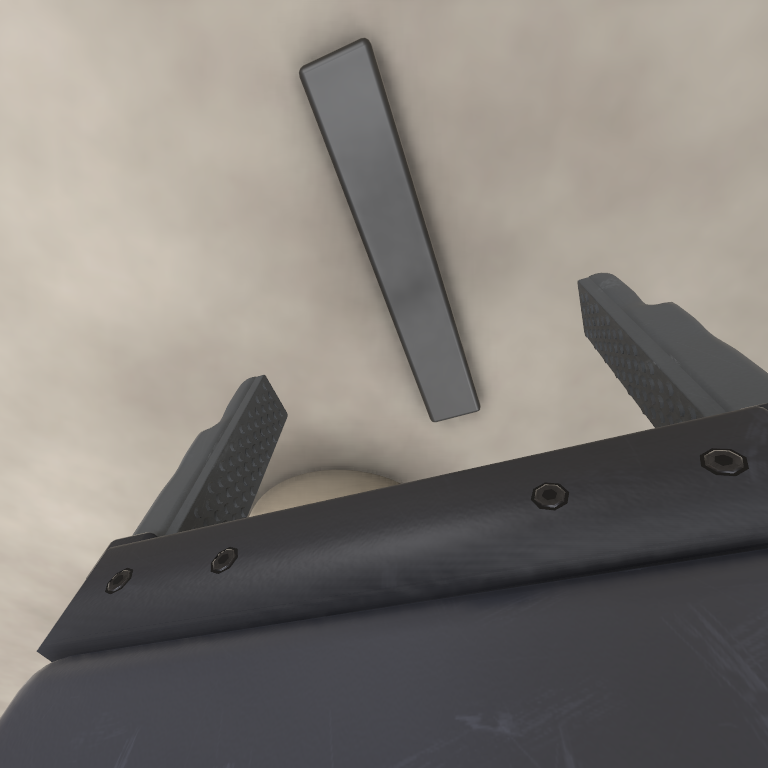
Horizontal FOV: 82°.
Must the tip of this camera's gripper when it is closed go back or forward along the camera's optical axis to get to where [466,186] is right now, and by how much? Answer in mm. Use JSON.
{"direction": "forward", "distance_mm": 43}

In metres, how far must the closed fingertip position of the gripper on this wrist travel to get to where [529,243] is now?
0.098

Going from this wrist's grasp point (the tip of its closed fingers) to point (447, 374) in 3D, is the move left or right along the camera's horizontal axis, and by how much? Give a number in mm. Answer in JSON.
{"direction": "right", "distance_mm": 23}

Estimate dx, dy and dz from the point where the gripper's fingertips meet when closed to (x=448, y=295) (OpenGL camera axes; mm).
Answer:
(22, 35, -70)

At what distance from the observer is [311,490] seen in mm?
278

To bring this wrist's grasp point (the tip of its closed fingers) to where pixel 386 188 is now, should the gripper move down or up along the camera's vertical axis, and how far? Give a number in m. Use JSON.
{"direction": "up", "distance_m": 0.073}

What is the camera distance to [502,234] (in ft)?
0.684

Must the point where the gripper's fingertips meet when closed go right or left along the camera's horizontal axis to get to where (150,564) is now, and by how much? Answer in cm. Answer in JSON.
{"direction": "left", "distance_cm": 5.1}

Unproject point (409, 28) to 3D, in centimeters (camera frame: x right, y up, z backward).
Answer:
(1.0, 13.6, -16.9)

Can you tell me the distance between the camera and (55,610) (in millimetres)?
404

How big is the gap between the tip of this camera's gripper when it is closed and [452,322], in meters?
0.073

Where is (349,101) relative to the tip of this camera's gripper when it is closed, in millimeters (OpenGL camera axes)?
(-25, 100, -17)

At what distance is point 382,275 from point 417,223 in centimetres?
2.9

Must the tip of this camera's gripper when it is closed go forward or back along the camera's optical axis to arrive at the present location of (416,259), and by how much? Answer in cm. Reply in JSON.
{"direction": "forward", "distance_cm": 4.9}

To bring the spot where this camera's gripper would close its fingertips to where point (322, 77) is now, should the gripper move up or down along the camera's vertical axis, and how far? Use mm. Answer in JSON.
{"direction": "up", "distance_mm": 107}

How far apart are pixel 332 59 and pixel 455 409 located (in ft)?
0.559

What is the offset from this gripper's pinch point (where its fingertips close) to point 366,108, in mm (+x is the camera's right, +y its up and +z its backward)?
(-18, 98, -18)

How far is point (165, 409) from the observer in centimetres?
27.4

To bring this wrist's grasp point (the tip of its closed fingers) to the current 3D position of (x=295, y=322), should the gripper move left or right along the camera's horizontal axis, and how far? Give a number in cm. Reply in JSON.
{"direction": "left", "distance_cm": 5.9}

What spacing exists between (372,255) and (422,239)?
0.024 meters
